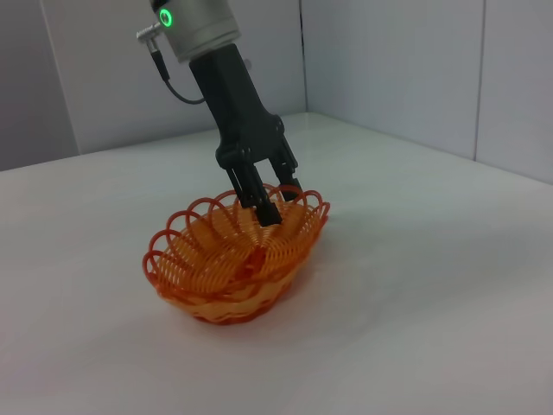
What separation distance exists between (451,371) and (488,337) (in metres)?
0.040

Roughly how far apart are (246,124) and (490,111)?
1.033 feet

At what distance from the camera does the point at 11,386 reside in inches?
12.13

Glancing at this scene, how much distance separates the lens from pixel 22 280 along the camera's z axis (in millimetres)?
430

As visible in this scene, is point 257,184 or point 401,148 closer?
point 257,184

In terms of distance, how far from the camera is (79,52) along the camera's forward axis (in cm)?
75.3

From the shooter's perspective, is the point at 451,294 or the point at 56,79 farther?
the point at 56,79

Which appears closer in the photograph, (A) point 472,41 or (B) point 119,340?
(B) point 119,340

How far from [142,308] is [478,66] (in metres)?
0.427

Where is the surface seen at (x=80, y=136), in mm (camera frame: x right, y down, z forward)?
(-303, -109, 792)

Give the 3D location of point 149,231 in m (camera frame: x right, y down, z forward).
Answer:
(-0.127, 0.022, 0.502)

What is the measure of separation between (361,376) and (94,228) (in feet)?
1.091

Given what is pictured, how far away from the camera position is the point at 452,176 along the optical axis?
0.566m

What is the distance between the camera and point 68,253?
471 mm

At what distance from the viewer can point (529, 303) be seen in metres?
0.341

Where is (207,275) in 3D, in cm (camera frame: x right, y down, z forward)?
(-5.3, 4.8, 37.3)

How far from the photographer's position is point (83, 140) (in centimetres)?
79.5

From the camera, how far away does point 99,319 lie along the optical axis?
14.43 inches

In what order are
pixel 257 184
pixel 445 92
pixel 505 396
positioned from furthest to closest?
pixel 445 92 → pixel 257 184 → pixel 505 396

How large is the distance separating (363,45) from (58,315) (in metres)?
0.548

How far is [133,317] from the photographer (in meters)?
0.365

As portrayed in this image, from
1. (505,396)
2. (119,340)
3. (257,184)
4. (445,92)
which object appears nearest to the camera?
(505,396)

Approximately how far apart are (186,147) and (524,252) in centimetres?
51.4
